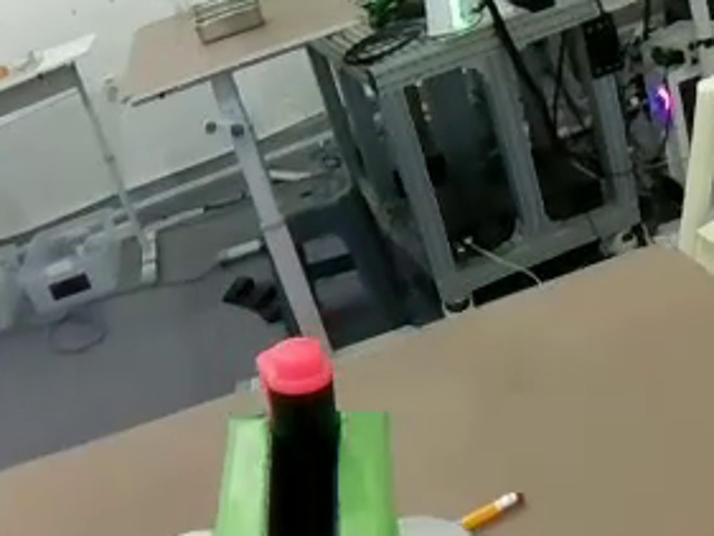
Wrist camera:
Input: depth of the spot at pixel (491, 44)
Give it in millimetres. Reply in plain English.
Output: The spot at pixel (491, 44) has a depth from the camera of 2194 mm.
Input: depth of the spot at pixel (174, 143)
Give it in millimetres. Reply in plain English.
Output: The spot at pixel (174, 143) has a depth from the camera of 4107 mm.
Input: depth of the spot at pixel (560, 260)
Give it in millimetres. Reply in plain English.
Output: The spot at pixel (560, 260) has a depth from the camera of 2552 mm.
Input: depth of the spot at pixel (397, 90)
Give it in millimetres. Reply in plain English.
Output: The spot at pixel (397, 90) has a depth from the camera of 2176 mm.
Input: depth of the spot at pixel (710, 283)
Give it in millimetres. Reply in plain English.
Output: The spot at pixel (710, 283) has a depth from the camera of 664 mm.
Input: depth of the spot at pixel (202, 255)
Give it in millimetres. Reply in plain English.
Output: The spot at pixel (202, 255) has a depth from the camera of 3590 mm.
